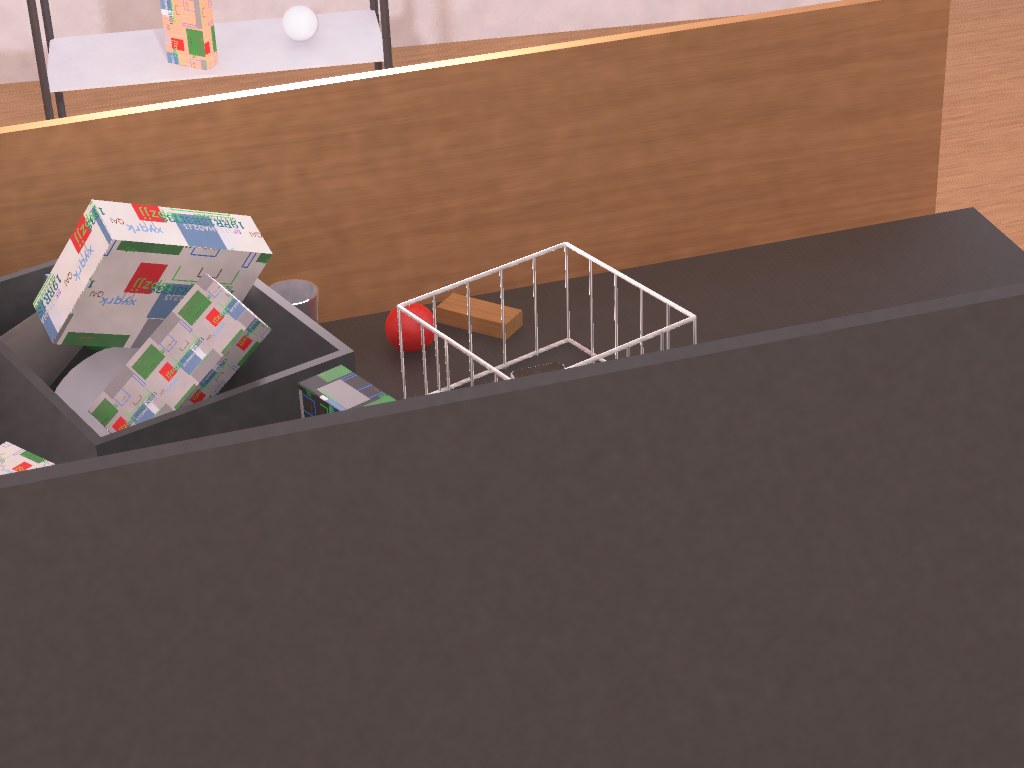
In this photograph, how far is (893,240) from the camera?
114.25 inches

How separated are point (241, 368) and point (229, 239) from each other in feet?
0.739

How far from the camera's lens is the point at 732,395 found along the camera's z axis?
187.1cm

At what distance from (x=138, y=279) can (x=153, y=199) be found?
50.0cm

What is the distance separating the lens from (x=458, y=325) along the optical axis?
107.75 inches

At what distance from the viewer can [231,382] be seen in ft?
8.339

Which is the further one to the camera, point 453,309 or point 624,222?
point 624,222

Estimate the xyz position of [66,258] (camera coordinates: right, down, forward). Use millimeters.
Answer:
(-475, -134, 2269)

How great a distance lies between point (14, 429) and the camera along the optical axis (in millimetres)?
2331

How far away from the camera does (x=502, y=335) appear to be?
103.28 inches

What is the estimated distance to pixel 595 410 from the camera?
6.021 ft

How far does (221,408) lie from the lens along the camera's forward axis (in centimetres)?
218.3

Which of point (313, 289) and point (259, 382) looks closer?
point (259, 382)

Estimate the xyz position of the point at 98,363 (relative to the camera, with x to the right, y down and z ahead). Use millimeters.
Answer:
(-470, -23, 2418)

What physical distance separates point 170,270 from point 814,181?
110.9 centimetres

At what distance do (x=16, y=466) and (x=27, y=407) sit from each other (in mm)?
188

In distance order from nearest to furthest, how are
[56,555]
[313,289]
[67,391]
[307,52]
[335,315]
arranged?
[56,555] < [67,391] < [313,289] < [335,315] < [307,52]
